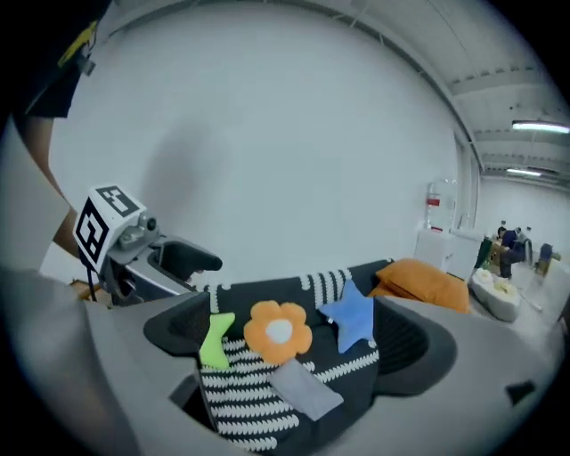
Tell which is farther away: the spot at [278, 101] or the spot at [389, 275]. The spot at [389, 275].
Tell which is farther away: the spot at [285, 176] or the spot at [376, 184]. The spot at [376, 184].
Tell which is farther away: the spot at [333, 336] or the spot at [175, 150]. The spot at [333, 336].
What distance is the spot at [269, 335] from the camera at, in cm? 53.1 centimeters.
How far is the spot at [389, 275] away from the spot at [175, 150], in cm? 130.2 centimeters.
